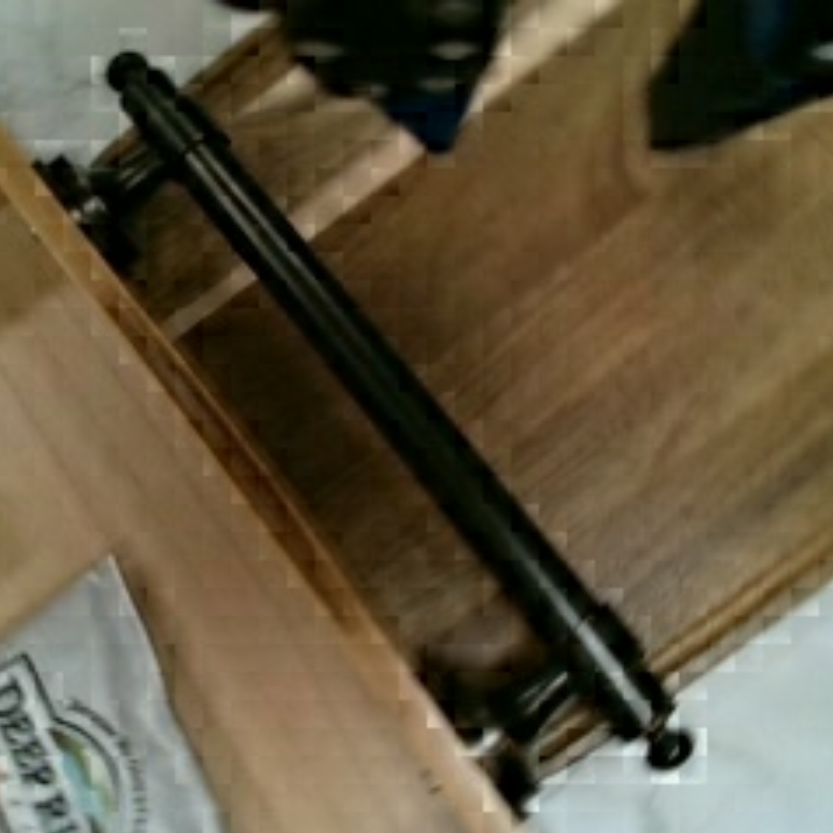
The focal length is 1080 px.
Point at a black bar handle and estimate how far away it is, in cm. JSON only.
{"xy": [589, 638], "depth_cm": 33.1}
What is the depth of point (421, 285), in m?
0.435
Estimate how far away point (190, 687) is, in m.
0.401
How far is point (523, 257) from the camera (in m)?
0.432
